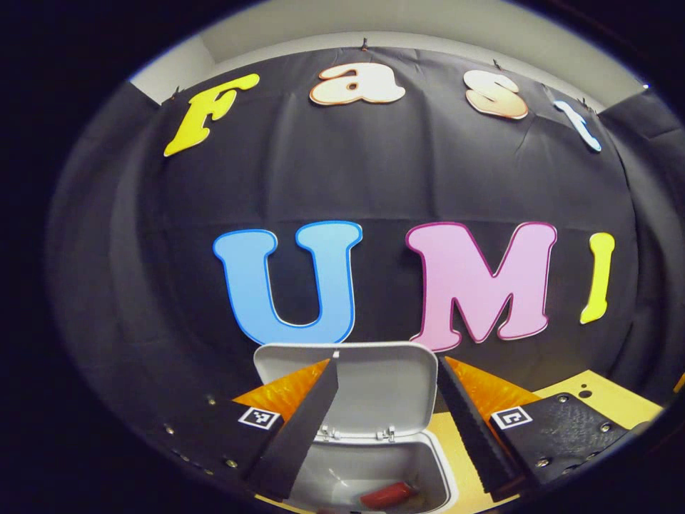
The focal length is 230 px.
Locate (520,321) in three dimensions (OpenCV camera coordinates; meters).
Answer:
(0.395, 0.168, 0.380)

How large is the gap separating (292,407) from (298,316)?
1.296 ft

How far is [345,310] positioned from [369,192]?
27.3 centimetres

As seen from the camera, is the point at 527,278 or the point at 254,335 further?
the point at 254,335

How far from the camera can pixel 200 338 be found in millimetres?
539

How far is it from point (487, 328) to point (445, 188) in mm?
357

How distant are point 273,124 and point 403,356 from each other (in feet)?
1.962

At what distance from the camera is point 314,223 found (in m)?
0.449

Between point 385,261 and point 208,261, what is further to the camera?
point 208,261

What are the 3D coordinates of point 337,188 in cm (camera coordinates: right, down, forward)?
(-1.3, -15.6, 44.5)

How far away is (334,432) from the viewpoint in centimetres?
21.8

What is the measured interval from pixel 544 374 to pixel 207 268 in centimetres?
96.2

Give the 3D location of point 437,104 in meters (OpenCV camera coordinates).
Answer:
(0.202, -0.424, 0.398)

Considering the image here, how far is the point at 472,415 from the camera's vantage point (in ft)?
0.205

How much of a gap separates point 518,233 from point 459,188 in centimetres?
16.9

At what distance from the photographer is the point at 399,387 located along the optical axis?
0.645 feet

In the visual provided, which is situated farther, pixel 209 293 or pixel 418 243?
pixel 209 293

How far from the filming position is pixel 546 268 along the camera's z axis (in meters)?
0.359

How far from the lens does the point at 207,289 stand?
0.507 meters

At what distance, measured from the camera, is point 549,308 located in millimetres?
363

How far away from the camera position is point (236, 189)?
1.568ft
